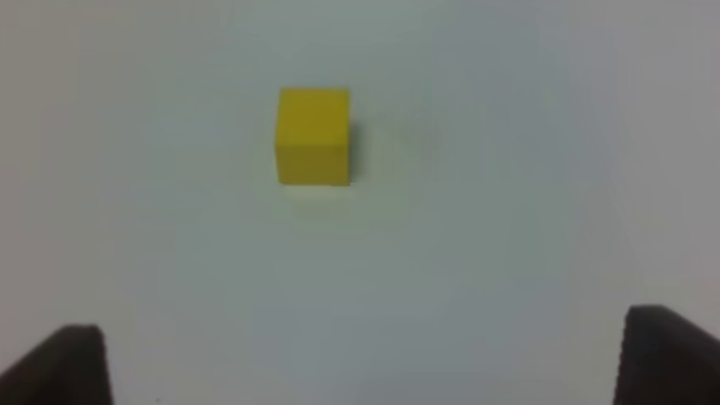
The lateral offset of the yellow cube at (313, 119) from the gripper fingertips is 0.2 inches left.
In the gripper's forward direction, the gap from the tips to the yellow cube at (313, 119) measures 10.8 inches.
